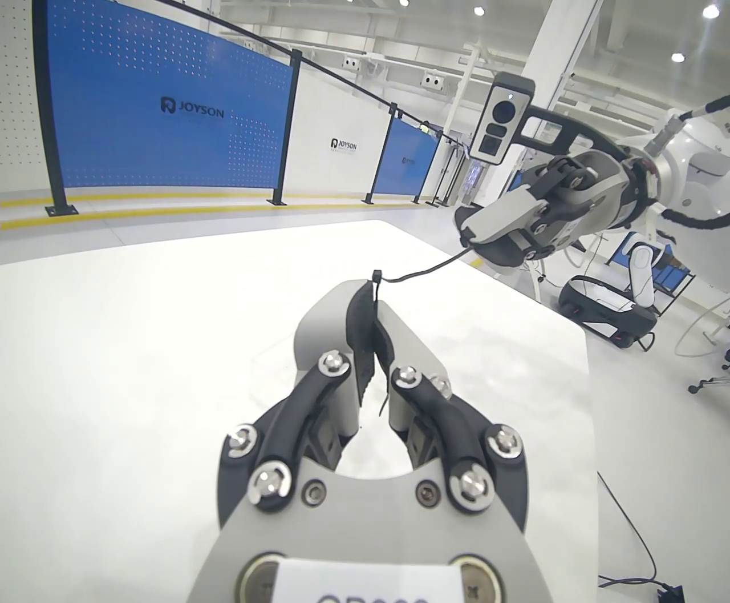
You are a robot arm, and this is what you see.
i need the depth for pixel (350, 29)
about 4448 mm
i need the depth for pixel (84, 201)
about 1432 mm
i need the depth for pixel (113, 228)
about 1390 mm
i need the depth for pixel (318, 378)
about 86 mm
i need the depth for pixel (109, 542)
about 129 mm
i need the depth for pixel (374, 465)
about 214 mm
